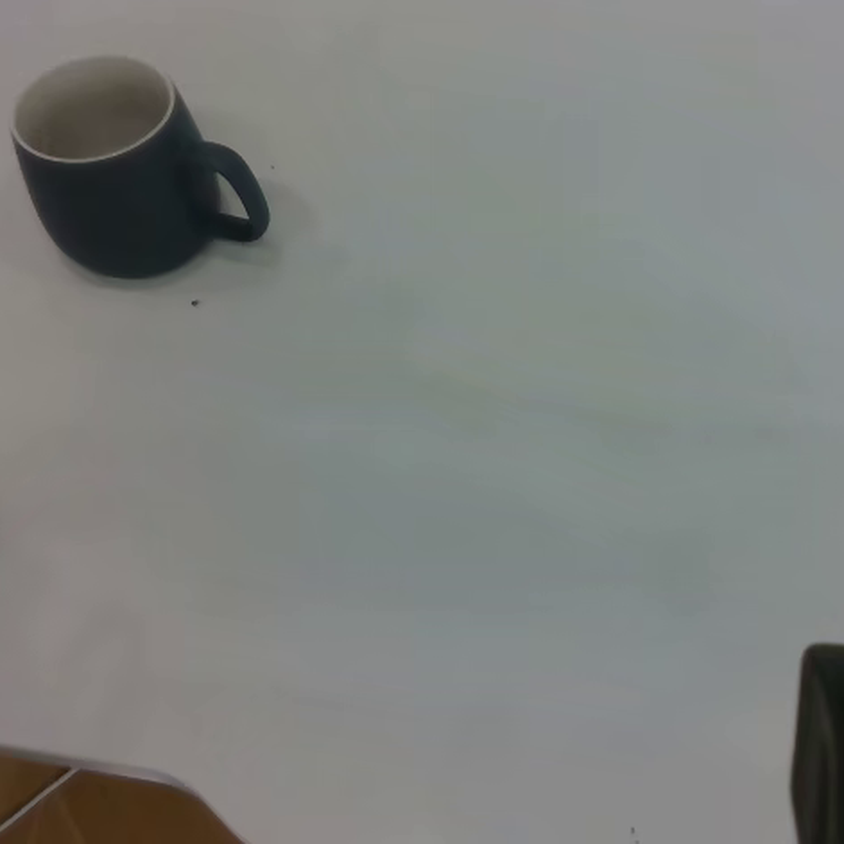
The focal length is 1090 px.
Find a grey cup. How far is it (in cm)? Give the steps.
Location: (115, 181)
Edge pixels: (31, 200), (202, 135)
Span in the image = sqrt((202 - 31)^2 + (200 - 135)^2) = 183 px
Real span ≈ 8.9 cm
Depth = focal length * real span / span in the image = 1090 * 8.9 / 183 = 53.0 cm
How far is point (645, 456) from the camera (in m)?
0.526
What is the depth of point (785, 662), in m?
0.474
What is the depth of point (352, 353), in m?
0.557
